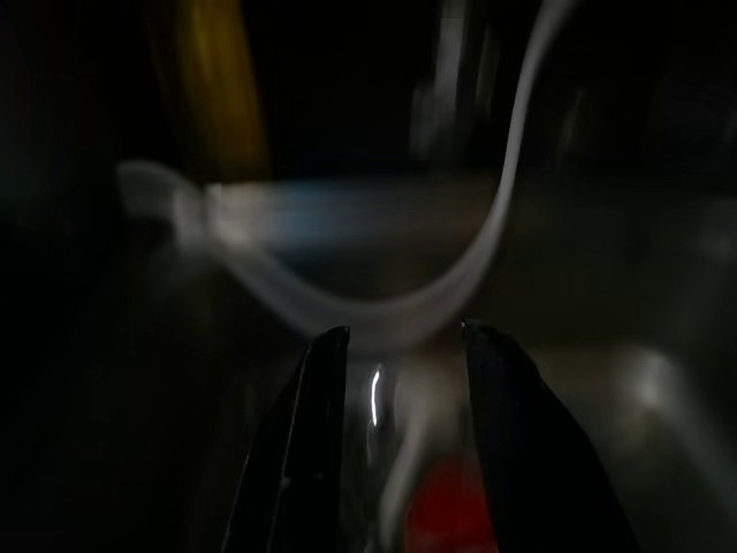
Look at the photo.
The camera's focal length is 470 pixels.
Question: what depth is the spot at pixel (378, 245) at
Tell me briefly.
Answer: The spot at pixel (378, 245) appears at a camera distance of 37.8 centimetres.

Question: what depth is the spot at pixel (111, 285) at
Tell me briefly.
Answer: The spot at pixel (111, 285) appears at a camera distance of 34.7 centimetres.

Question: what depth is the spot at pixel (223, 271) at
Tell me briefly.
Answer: The spot at pixel (223, 271) appears at a camera distance of 38.0 centimetres.

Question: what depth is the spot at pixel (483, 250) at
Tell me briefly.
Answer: The spot at pixel (483, 250) appears at a camera distance of 37.6 centimetres.

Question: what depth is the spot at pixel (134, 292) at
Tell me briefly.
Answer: The spot at pixel (134, 292) appears at a camera distance of 35.8 centimetres.

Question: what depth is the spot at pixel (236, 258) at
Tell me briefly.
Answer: The spot at pixel (236, 258) appears at a camera distance of 37.6 centimetres.

